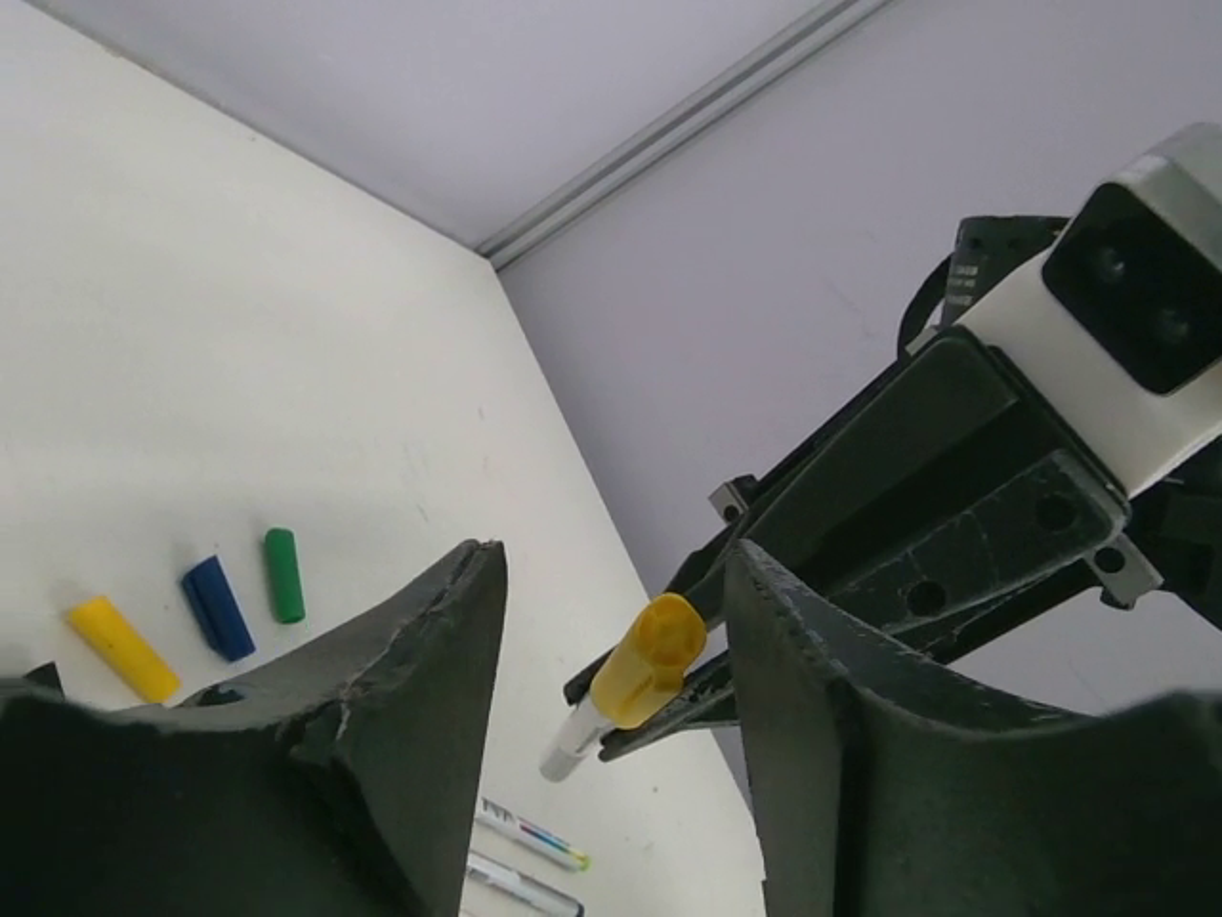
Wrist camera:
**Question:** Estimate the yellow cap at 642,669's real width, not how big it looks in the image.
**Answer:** 1.3 centimetres

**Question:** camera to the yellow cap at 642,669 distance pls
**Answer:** 12.7 centimetres

